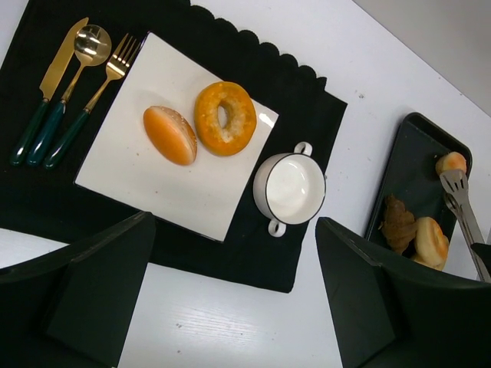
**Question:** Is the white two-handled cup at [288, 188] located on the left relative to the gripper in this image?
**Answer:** no

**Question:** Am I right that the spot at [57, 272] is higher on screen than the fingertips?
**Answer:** no

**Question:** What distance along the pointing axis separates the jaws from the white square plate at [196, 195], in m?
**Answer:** approx. 0.177 meters

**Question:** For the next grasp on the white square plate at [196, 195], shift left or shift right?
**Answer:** left

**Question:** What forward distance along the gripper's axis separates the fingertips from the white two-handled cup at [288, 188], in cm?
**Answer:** approx. 22.2 centimeters

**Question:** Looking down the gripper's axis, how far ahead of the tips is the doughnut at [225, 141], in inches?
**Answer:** approx. 8.7 inches

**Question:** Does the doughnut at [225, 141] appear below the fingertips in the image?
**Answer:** no

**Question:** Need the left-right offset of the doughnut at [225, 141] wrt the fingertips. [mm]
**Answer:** 22 millimeters left

